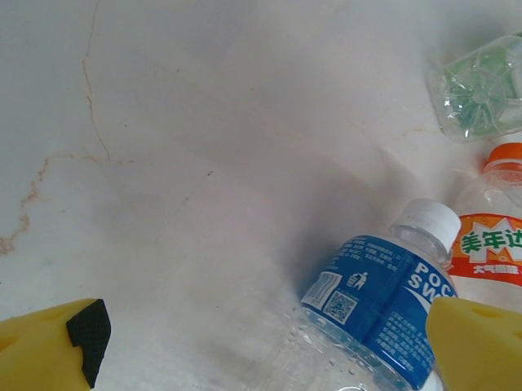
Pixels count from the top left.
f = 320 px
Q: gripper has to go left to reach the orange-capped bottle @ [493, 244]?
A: No.
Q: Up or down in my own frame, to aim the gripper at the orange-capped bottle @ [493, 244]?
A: down
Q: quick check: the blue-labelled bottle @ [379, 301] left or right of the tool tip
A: right
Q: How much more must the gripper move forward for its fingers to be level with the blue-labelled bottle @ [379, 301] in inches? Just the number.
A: 1.3
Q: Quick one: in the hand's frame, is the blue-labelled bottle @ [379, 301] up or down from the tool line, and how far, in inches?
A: down by 1.1
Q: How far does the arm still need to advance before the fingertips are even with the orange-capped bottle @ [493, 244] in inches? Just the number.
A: 3.4
